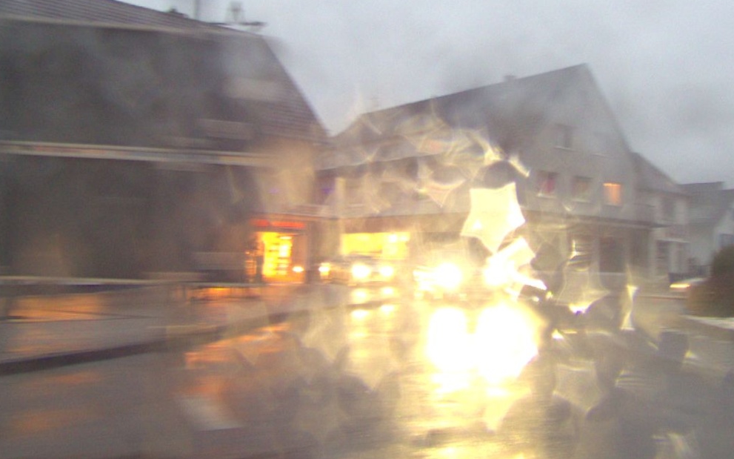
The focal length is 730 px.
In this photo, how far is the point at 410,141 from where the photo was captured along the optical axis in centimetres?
4706

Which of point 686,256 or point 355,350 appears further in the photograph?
point 686,256

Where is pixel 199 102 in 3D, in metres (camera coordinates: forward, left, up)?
(2.77, 0.63, 0.46)

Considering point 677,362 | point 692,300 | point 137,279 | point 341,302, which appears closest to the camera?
point 137,279

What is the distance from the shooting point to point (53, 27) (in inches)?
107

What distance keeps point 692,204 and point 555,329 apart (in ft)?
176

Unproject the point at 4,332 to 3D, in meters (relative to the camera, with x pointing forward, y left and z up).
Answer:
(10.05, 4.91, -1.35)

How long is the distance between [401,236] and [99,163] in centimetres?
4562

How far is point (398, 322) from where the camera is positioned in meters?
13.1

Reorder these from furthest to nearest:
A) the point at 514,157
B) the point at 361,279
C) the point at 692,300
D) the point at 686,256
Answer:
the point at 686,256
the point at 514,157
the point at 361,279
the point at 692,300

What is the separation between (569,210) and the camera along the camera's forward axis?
4016 centimetres

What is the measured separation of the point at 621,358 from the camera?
9086mm

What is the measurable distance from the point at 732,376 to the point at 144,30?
7448 mm

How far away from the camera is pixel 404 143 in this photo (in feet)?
155

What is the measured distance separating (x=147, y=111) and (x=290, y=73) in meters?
33.0

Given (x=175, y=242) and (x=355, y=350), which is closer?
(x=175, y=242)

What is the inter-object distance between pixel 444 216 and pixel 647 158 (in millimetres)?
16993

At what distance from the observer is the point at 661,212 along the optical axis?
4951 centimetres

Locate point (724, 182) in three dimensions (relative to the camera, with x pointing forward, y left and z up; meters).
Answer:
(60.59, -30.21, 3.87)

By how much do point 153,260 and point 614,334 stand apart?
952 cm

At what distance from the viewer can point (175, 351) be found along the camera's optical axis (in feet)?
30.8

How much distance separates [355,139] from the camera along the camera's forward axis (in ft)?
170

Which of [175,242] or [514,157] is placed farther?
[514,157]
